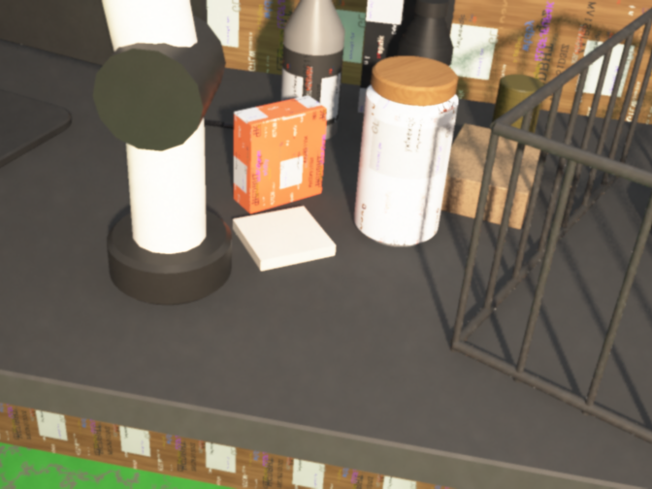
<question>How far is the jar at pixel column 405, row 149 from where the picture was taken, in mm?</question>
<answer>~643 millimetres</answer>
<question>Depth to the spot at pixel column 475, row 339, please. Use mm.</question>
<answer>~605 millimetres</answer>
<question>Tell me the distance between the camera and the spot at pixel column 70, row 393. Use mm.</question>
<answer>~546 millimetres</answer>
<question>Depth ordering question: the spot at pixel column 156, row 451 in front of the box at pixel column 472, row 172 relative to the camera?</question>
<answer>nope</answer>
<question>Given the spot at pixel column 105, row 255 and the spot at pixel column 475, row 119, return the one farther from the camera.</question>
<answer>the spot at pixel column 475, row 119</answer>
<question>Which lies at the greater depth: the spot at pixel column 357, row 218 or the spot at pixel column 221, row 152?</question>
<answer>the spot at pixel column 221, row 152</answer>
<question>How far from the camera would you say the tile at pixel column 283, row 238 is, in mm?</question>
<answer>~680 millimetres</answer>
